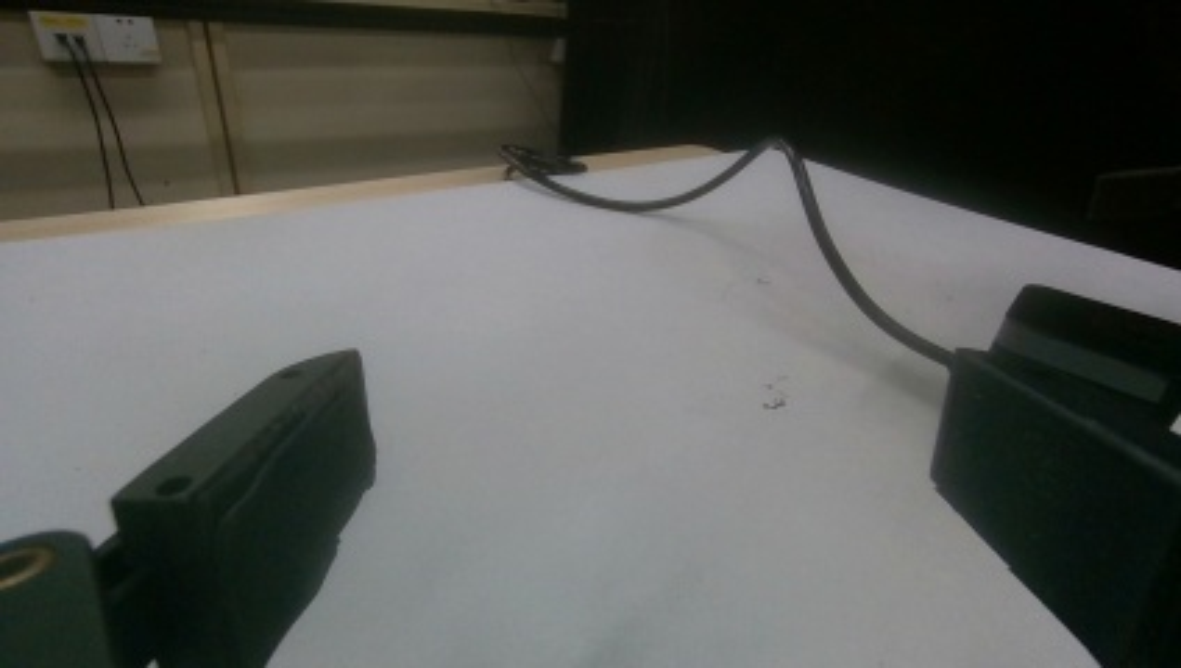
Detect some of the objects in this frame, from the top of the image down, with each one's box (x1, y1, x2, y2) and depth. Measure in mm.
white power outlet: [31, 11, 162, 64]; 1064 mm
black plastic object: [930, 287, 1181, 665]; 74 mm
black plastic object: [0, 351, 376, 668]; 63 mm

